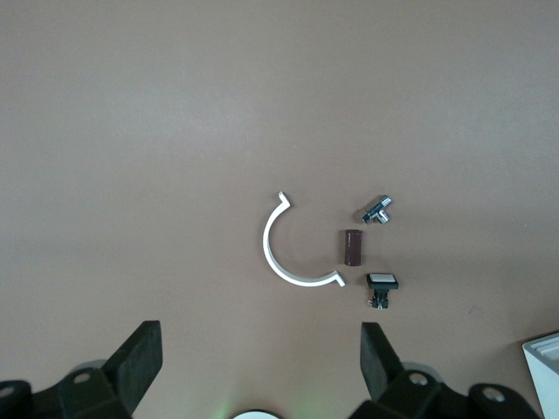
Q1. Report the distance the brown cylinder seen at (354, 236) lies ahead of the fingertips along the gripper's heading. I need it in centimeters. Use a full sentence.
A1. The forward offset of the brown cylinder seen at (354, 236) from the gripper's fingertips along the tool axis is 42.3 cm.

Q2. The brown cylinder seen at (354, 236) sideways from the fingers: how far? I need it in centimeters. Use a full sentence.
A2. The lateral shift required before the jaws line up with the brown cylinder seen at (354, 236) is 13.4 cm to the right.

